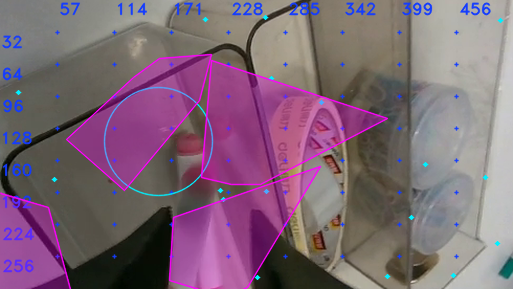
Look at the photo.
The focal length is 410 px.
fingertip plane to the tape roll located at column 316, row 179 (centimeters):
4.0
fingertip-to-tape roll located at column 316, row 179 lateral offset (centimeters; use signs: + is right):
+4.9
